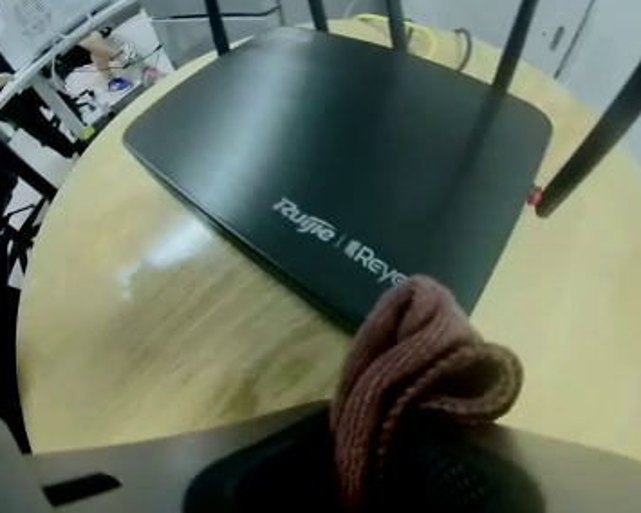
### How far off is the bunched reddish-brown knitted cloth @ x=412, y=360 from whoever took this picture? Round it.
8 cm

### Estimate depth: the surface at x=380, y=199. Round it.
11 cm

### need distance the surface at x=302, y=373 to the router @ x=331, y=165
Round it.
10 cm

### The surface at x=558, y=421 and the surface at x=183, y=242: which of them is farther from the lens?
The surface at x=183, y=242

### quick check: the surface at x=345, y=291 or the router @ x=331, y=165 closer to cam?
The surface at x=345, y=291

